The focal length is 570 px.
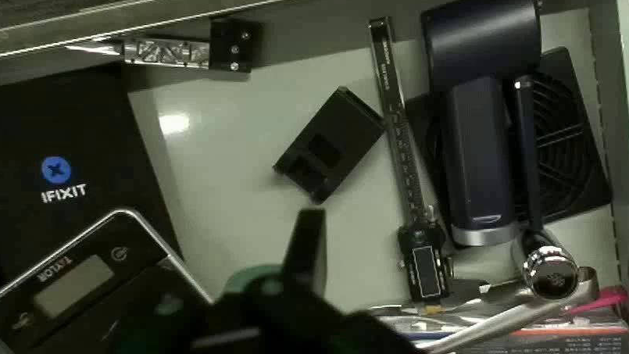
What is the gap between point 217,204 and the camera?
471 mm

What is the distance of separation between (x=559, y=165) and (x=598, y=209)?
5.1cm

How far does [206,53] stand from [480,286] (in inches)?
10.88

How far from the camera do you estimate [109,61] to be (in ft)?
1.48

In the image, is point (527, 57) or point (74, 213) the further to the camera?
point (74, 213)

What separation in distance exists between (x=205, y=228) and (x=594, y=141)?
12.22 inches

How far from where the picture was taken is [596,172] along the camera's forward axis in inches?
16.31

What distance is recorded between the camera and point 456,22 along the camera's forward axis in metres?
0.36

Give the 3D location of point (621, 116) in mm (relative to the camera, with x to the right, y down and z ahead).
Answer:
(211, -42, 374)

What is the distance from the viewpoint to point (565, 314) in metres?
0.43

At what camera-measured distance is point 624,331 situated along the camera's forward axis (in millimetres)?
415

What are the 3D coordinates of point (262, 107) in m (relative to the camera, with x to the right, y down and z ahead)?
(-0.040, -0.054, 0.448)

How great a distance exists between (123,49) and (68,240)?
0.490 feet

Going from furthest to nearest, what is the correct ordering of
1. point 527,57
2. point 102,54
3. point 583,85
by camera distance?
point 102,54 → point 583,85 → point 527,57

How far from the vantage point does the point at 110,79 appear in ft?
1.41

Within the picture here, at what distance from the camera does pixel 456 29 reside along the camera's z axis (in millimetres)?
363

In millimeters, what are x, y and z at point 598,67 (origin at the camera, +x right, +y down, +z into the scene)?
(206, -79, 396)

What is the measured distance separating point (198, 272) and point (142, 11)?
216mm

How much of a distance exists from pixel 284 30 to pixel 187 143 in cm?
11.8

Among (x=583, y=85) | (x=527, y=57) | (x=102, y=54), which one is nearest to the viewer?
(x=527, y=57)

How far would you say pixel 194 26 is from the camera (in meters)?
0.43

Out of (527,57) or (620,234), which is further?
(620,234)

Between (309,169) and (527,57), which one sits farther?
(309,169)
